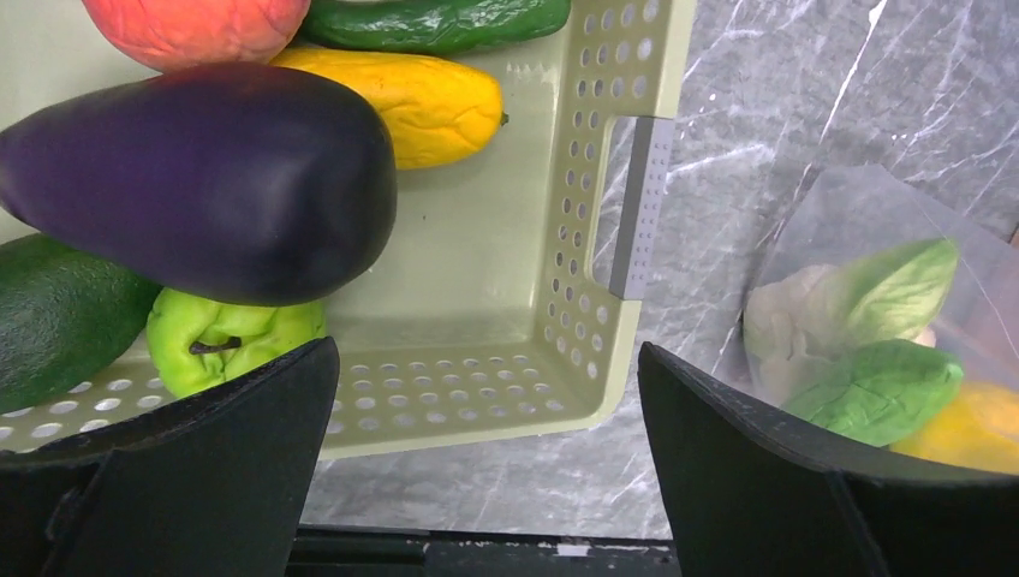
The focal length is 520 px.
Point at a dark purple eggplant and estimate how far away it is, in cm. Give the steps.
Position in the image: (204, 180)
Endpoints: (198, 66), (198, 293)
Apparent size = 293 − 66 = 227 px
Physical size ≈ 6.6 cm
Distance = focal length × physical size / apparent size = 520 × 6.6 / 227 = 15.1 cm
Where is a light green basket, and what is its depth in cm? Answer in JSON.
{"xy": [572, 228], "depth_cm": 27.2}
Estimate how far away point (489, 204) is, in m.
0.284
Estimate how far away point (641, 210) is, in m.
0.223
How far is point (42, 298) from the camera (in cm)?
18.2
